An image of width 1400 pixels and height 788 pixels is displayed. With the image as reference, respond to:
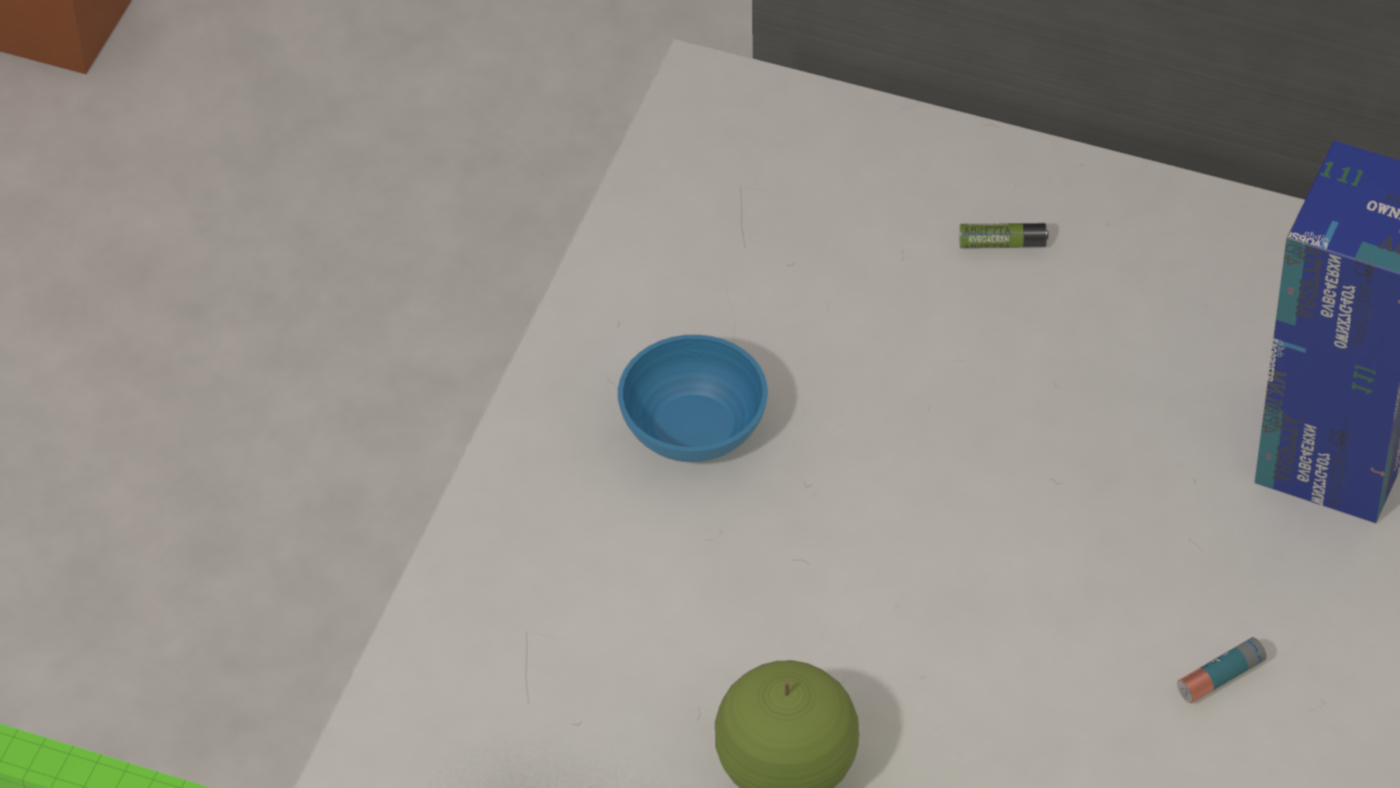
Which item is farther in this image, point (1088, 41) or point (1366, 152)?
point (1088, 41)

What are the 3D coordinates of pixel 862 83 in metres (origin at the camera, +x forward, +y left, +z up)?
(2.910, -0.106, 0.203)

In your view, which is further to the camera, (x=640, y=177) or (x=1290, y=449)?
(x=640, y=177)

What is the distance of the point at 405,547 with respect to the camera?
342.0cm

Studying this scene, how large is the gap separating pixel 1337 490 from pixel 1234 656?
12.6 cm

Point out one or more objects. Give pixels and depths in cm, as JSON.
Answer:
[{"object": "bowl", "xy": [692, 397], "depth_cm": 250.1}]

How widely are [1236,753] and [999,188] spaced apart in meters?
0.415

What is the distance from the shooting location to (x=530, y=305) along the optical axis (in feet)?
11.717

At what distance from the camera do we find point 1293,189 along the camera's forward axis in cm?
284.1

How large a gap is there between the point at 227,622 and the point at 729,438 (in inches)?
40.00

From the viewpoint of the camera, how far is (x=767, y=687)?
7.533 feet

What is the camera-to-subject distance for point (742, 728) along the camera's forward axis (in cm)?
229.0

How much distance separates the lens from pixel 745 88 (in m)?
2.655

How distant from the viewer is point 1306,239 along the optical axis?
7.541 ft

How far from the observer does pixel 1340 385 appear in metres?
2.368

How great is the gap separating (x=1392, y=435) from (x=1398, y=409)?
18 mm

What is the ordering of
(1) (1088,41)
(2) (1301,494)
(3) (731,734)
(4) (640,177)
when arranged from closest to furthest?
(3) (731,734)
(2) (1301,494)
(4) (640,177)
(1) (1088,41)

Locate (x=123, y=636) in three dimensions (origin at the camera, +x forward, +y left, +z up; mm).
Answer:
(3371, 437, -184)
